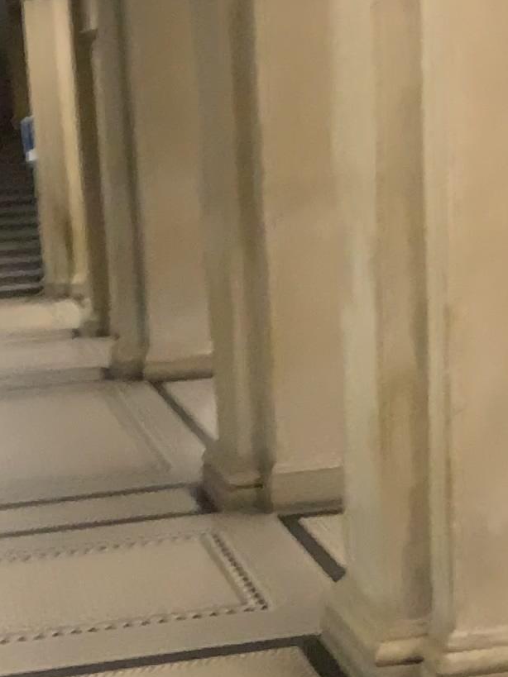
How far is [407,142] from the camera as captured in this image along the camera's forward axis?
475 cm

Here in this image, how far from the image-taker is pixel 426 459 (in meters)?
4.87

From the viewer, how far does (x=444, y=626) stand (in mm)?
4969

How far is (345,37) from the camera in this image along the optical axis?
487 centimetres

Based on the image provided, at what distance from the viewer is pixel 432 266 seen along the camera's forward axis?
4726 mm
